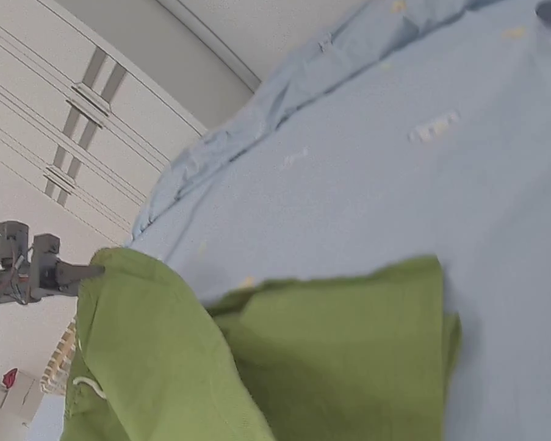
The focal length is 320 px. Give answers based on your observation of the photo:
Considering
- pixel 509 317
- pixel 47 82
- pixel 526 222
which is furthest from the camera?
pixel 47 82

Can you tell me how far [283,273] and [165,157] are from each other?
5.103ft

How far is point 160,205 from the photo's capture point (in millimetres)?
1094

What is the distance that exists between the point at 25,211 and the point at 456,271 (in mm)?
3328

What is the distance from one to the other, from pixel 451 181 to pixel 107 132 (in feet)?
5.88

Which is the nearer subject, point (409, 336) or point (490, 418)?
point (490, 418)

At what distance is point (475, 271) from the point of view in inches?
5.97

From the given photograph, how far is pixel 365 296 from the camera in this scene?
164 mm

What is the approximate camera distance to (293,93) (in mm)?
666

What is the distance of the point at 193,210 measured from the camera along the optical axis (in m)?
0.74

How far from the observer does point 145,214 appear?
3.871 ft

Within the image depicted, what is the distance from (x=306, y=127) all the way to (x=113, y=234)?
2265 mm

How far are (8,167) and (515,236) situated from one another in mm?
2947

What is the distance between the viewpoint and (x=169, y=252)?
652mm

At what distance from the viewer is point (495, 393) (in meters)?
0.10

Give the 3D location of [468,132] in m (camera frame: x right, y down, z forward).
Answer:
(0.154, -0.080, 0.239)

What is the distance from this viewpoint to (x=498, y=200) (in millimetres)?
173

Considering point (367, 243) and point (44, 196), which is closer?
point (367, 243)

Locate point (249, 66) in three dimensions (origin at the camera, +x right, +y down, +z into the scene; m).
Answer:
(-0.140, -0.853, 1.748)

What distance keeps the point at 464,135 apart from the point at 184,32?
1764mm

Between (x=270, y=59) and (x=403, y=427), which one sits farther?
(x=270, y=59)

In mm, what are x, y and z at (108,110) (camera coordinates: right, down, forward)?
(-822, -585, 1519)

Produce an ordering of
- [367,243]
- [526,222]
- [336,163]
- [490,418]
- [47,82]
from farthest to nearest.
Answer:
[47,82]
[336,163]
[367,243]
[526,222]
[490,418]
